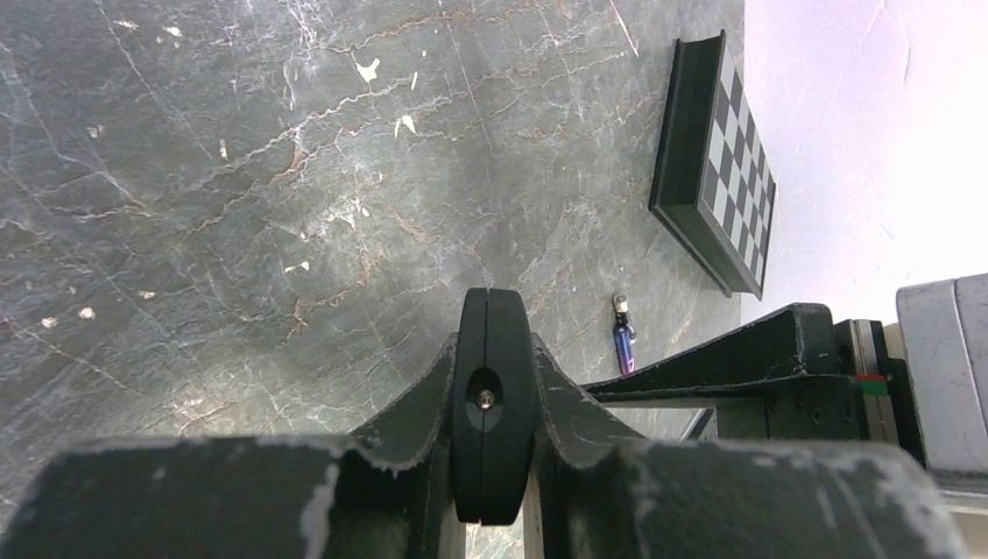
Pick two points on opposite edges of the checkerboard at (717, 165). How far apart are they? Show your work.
Real size ≈ 19.8 cm
Opposite edges: (703, 266), (732, 61)
Size in the image = sqrt((732 - 703)^2 + (266 - 61)^2) = 207 px
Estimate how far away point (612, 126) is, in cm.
34.8
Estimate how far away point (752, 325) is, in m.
0.160
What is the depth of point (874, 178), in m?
0.617
